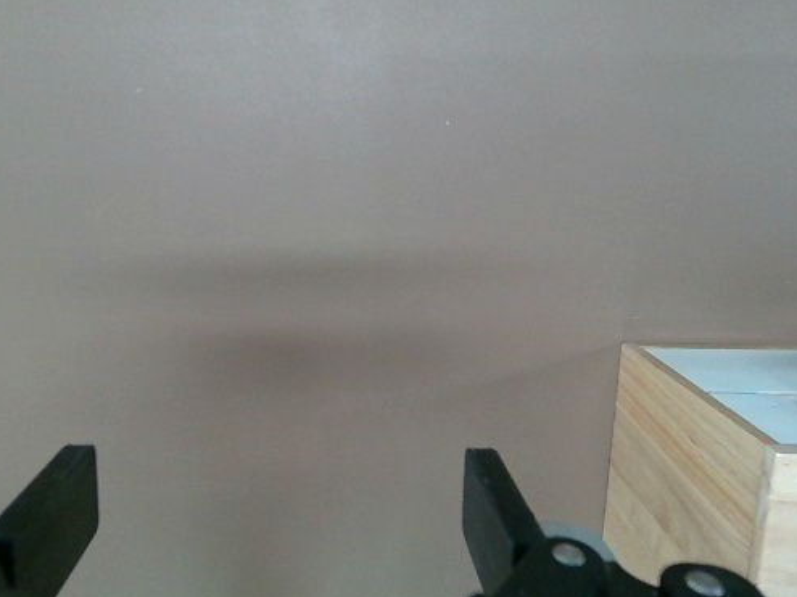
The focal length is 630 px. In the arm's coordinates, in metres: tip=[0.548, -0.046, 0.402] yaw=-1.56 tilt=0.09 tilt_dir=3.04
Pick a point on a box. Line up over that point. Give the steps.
Box: pixel (722, 464)
Where the gripper would land: (315, 213)
Error right in the picture: about 0.286 m
Error up in the picture: about -0.157 m
Picture right, in the arm's axes = (cos(yaw), sin(yaw)) = (cos(-1.56), sin(-1.56)) = (0.011, -1.000)
Picture up, in the arm's axes = (-sin(yaw), cos(yaw)) = (1.000, 0.011)
Move = error right * picture right + error up * picture up = 0.286 * (0.011, -1.000) + (-0.157) * (1.000, 0.011) = (-0.154, -0.288) m
Goal = tip + move = (0.548, -0.046) + (-0.154, -0.288) = (0.394, -0.334) m
Length of the move = sqrt((-0.154)^2 + (-0.288)^2) = 0.327 m
Lined up to begin with (within 0.02 m)? 0.327 >= 0.02, so no
